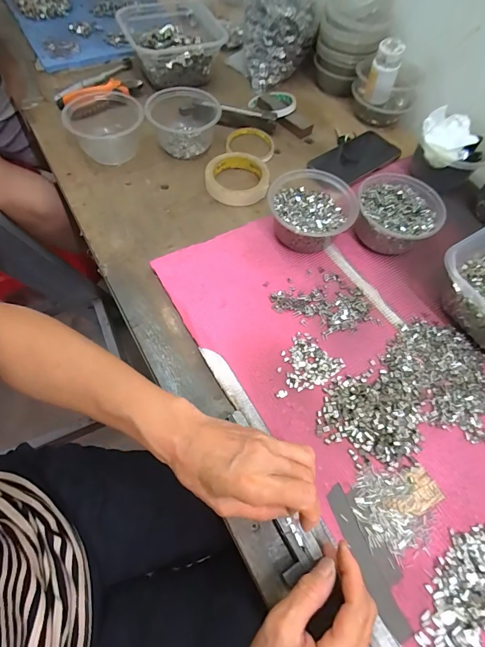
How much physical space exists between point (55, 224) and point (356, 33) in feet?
2.219

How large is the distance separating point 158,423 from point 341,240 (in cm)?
36.0

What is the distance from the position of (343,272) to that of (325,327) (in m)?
0.093

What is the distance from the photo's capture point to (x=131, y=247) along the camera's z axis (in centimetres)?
47.4

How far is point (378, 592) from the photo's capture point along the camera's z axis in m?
0.303

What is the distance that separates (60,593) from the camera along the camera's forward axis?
347 mm

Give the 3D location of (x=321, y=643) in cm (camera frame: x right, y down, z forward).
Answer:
(5.5, 22.3, 24.2)

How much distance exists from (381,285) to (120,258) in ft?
1.155

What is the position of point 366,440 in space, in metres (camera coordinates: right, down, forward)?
(0.129, 0.122, 0.361)

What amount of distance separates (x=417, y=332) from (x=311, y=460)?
0.233 metres

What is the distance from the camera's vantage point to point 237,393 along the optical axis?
38.2cm

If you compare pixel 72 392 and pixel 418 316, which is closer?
pixel 72 392

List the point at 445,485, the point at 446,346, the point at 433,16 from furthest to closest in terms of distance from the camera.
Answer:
the point at 433,16 > the point at 446,346 > the point at 445,485

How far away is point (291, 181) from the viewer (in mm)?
474

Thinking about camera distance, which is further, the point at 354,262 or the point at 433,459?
the point at 354,262

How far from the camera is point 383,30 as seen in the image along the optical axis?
597mm

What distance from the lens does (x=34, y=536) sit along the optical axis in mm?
350

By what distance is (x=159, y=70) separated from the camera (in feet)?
2.026

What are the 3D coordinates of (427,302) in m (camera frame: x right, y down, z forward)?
(0.242, -0.027, 0.453)

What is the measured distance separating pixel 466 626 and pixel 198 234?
0.500 metres

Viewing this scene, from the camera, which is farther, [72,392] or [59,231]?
[59,231]

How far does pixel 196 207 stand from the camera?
53.1 cm

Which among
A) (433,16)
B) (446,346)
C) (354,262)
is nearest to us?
(446,346)
